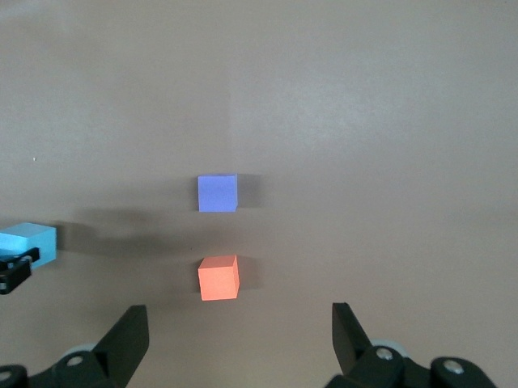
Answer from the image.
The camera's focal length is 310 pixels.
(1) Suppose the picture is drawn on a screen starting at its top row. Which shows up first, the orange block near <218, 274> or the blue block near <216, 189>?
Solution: The blue block
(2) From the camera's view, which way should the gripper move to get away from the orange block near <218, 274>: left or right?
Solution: Right
